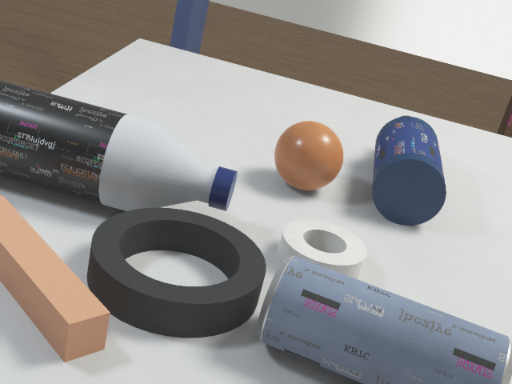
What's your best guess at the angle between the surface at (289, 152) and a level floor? 76°
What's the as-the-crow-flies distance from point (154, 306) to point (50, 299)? 6 cm
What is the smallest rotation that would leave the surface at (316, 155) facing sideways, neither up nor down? 25°
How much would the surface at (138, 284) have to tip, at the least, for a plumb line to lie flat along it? 90°
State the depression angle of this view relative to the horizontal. 25°
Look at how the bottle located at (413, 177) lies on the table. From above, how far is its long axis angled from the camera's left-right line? 80°
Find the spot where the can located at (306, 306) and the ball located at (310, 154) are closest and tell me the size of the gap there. 17 cm
